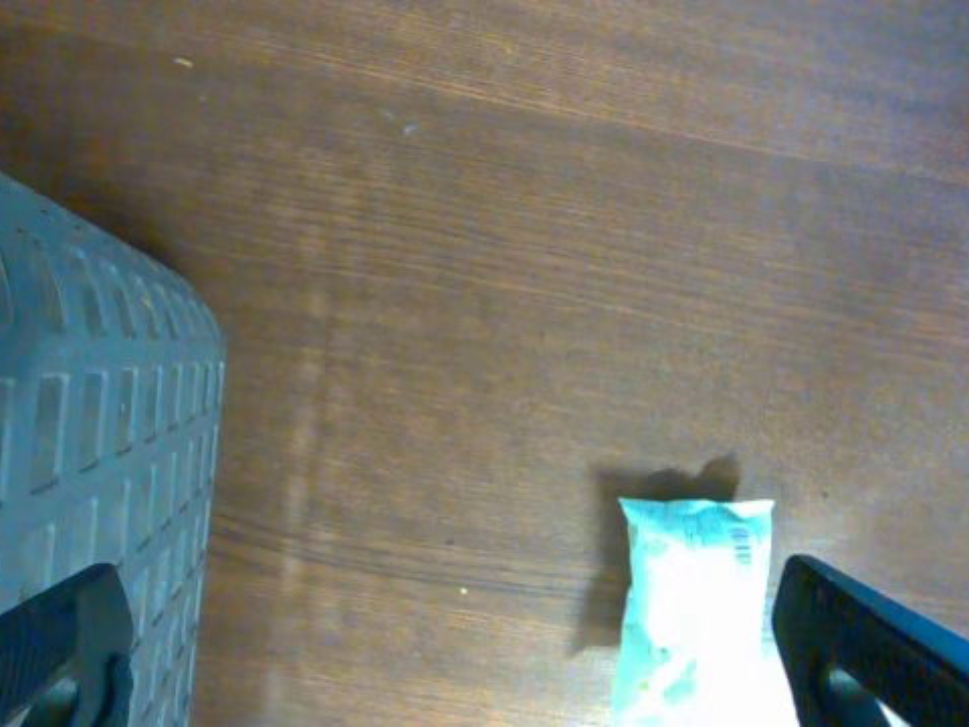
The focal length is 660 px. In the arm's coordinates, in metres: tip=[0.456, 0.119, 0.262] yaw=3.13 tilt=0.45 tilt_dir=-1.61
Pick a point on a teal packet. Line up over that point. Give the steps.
Teal packet: at (699, 538)
Going straight down, the gripper lands at: (449, 420)
Gap right in the image ≈ 0.130 m
Gap up in the image ≈ -0.057 m
Image right, in the arm's axes = (cos(yaw), sin(yaw)) = (cos(3.13), sin(3.13)) = (-1.000, 0.012)
Image up, in the arm's axes = (-sin(yaw), cos(yaw)) = (-0.012, -1.000)
Move = gap right * image right + gap up * image up = 0.130 * (-1.000, 0.012) + (-0.057) * (-0.012, -1.000) = (-0.129, 0.059) m
Target = tip + move = (0.456, 0.119) + (-0.129, 0.059) = (0.327, 0.178) m
Length of the move = sqrt((-0.129)^2 + 0.059^2) = 0.142 m
Lined up before the move (within 0.02 m)? 0.142 >= 0.02, so no
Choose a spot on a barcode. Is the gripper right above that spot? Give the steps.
Barcode: at (739, 534)
Going straight down, the gripper lands at: (449, 420)
Gap right in the image ≈ 0.152 m
Gap up in the image ≈ -0.055 m
Image right, in the arm's axes = (cos(yaw), sin(yaw)) = (cos(3.13), sin(3.13)) = (-1.000, 0.012)
Image up, in the arm's axes = (-sin(yaw), cos(yaw)) = (-0.012, -1.000)
Move = gap right * image right + gap up * image up = 0.152 * (-1.000, 0.012) + (-0.055) * (-0.012, -1.000) = (-0.151, 0.057) m
Target = tip + move = (0.456, 0.119) + (-0.151, 0.057) = (0.305, 0.176) m
Length of the move = sqrt((-0.151)^2 + 0.057^2) = 0.161 m
Lined up (within 0.02 m)? 0.161 >= 0.02, so no
